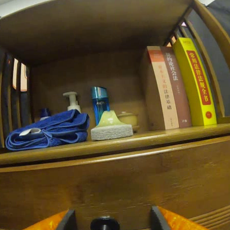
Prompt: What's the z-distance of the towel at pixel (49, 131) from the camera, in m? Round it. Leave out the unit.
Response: 0.36

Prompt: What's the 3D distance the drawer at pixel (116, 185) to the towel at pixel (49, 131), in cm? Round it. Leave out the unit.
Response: 27

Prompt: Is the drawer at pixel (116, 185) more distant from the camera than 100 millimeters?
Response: yep

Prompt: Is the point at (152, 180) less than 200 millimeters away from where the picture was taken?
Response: yep

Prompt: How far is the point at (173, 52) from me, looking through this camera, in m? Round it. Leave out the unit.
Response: 0.47

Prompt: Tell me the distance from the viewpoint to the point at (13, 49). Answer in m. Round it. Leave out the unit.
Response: 0.49

